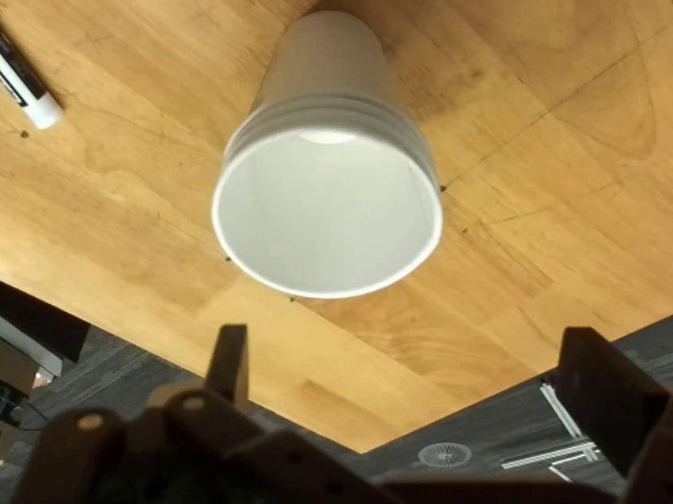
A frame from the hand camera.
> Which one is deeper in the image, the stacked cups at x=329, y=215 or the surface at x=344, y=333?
The surface at x=344, y=333 is more distant.
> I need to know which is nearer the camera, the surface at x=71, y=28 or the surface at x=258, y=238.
The surface at x=258, y=238 sits closer.
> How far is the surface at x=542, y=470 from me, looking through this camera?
Depth: 2586 millimetres.
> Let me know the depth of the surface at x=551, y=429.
It's 2332 millimetres away.
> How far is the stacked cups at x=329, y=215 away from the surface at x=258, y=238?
~34 millimetres
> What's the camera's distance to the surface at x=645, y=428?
Close to 125 millimetres.
